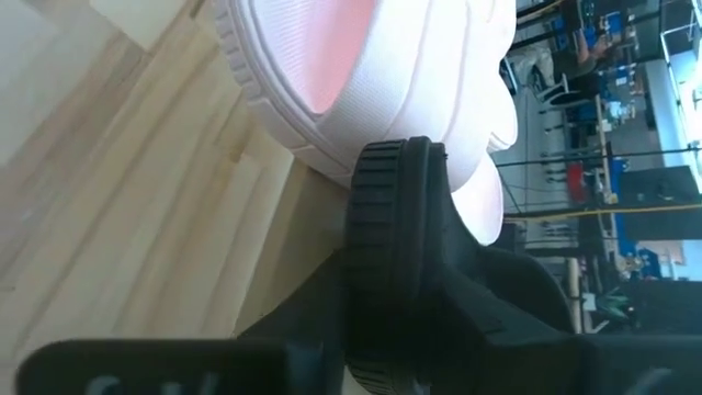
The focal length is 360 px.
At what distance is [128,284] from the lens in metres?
0.222

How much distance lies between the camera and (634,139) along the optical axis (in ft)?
13.338

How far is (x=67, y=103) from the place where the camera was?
0.674 feet

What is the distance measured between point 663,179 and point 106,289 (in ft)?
10.389

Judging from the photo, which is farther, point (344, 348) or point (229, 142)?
point (229, 142)

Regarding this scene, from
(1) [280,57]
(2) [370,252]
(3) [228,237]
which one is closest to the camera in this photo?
(2) [370,252]

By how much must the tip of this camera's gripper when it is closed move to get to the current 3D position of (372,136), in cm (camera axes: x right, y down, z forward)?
(-0.2, -4.0, 1.3)

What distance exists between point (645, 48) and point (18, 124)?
515.4 centimetres

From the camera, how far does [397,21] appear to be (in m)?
0.125

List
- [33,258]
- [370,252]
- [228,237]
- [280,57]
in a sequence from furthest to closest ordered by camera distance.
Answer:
[228,237] → [33,258] → [280,57] → [370,252]

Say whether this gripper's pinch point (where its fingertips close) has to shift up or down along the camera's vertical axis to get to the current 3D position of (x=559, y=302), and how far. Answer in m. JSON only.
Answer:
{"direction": "down", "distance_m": 0.035}

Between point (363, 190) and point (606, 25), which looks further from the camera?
point (606, 25)

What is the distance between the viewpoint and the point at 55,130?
7.86 inches

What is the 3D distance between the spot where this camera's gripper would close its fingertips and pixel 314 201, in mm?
50

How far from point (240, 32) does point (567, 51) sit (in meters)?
4.811

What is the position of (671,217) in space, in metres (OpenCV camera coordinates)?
(1.948, 0.114, 2.108)

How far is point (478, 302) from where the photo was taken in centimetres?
7.1

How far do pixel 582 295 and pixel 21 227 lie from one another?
2.598 meters

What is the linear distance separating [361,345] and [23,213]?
203 mm

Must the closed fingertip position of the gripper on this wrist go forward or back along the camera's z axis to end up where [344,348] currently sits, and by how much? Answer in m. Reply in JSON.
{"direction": "back", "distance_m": 0.020}

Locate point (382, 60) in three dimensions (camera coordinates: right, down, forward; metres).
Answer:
(0.011, -0.046, 0.117)

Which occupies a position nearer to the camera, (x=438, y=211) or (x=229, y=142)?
(x=438, y=211)

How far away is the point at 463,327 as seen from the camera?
0.067 meters

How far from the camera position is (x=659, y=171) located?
8.082ft

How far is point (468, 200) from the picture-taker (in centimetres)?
21.5

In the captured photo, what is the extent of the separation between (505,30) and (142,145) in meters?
0.237

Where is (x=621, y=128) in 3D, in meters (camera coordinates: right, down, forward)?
(3.255, -0.832, 4.171)
